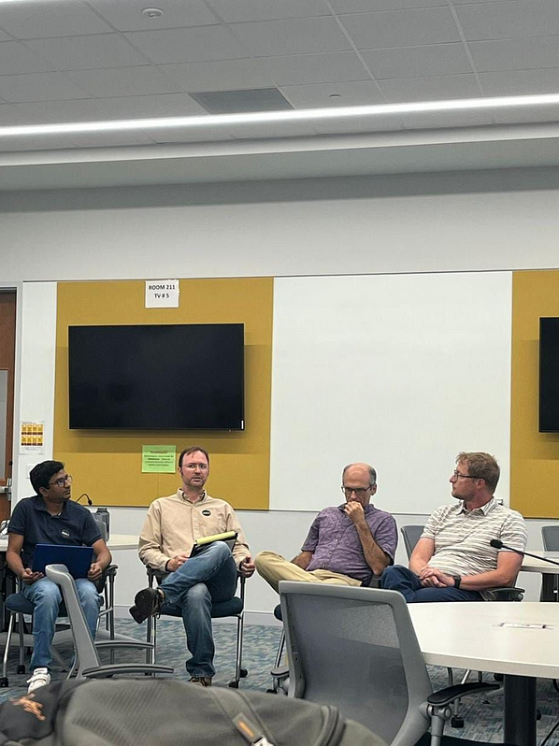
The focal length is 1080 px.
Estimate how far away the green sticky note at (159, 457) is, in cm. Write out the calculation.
Edges: (141, 459), (176, 459)
Physical size ~ 26.9 cm
Apparent size = 176 - 141 = 35 px
Distance from the camera = focal length * physical size / apparent size = 1080 * 26.9 / 35 = 830.1 cm
